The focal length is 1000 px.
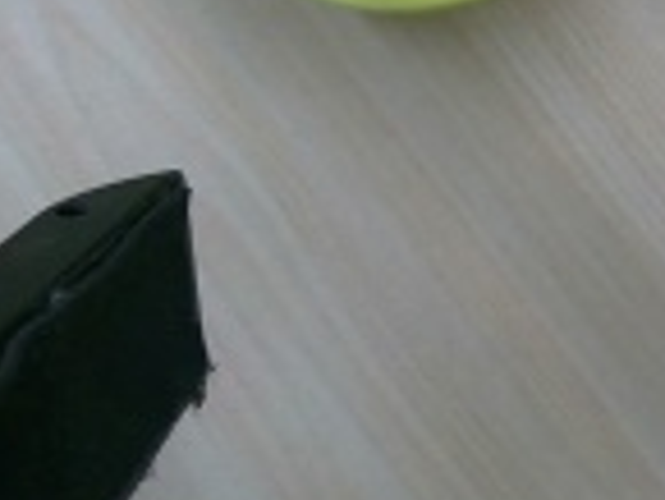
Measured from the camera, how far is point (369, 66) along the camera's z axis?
21.0 centimetres

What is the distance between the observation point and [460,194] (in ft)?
0.68

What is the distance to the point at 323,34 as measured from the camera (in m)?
0.21

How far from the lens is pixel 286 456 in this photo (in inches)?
8.53

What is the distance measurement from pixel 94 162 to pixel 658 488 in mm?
135

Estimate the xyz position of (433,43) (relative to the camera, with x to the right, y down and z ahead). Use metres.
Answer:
(0.021, -0.043, 0.208)

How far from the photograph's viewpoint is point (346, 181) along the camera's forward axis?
0.21 metres

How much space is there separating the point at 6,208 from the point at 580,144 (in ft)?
0.39

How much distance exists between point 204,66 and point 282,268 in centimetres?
4.5

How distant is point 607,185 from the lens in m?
0.20

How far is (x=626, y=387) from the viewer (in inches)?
8.06

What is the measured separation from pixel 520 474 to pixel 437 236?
0.05 meters

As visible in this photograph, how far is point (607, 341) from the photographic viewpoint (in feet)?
0.67

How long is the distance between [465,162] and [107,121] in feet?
0.24

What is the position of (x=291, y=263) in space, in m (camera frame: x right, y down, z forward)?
(-0.008, 0.003, 0.215)

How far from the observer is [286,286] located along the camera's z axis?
8.46 inches

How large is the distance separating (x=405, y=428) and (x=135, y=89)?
3.55 inches

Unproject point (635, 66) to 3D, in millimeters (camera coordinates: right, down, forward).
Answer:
(63, -38, 201)
